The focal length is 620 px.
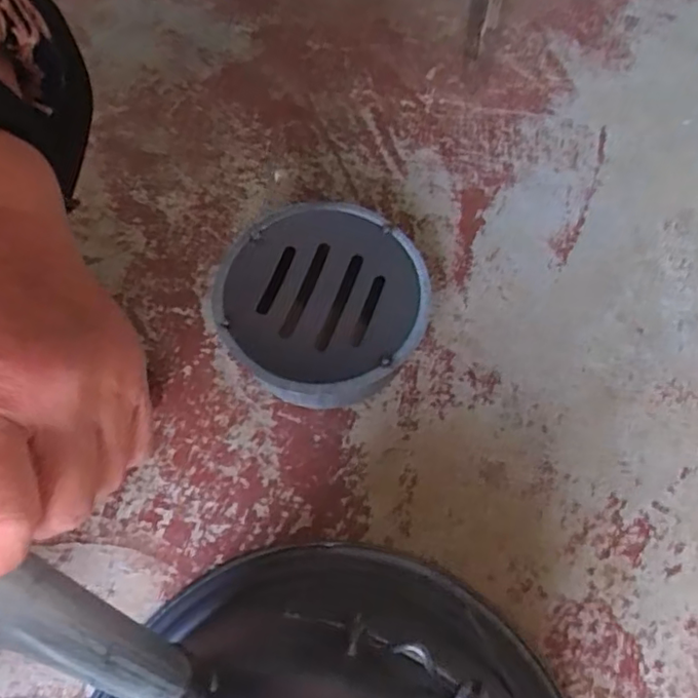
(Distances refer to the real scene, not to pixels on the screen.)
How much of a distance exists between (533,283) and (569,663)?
0.366 metres

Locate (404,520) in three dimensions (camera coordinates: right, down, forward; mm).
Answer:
(51, 157, 564)

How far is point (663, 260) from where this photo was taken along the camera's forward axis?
0.672m

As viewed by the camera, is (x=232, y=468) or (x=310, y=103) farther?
(x=310, y=103)

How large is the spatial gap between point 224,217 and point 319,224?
157mm

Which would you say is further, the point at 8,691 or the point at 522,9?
the point at 522,9

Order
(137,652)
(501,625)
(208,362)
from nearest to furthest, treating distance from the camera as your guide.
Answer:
1. (137,652)
2. (501,625)
3. (208,362)

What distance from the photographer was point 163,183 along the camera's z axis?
0.746m

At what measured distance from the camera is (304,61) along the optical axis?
33.74 inches

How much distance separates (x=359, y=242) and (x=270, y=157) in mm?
223

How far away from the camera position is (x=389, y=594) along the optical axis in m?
0.540

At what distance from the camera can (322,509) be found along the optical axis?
0.572 metres

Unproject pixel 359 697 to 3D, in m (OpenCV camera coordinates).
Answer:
(0.006, 0.196, 0.347)

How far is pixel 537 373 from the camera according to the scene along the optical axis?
61.6 cm

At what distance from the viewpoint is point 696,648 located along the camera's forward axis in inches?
20.17

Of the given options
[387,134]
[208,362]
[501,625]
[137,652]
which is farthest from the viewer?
[387,134]

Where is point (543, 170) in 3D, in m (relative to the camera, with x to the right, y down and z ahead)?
(0.232, -0.212, 0.735)

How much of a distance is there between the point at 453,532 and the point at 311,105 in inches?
22.56

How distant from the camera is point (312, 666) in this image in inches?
14.37

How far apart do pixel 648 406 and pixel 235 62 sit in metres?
0.670

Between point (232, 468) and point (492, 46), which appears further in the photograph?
point (492, 46)

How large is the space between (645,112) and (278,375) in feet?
1.920

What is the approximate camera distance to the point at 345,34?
87.0 cm
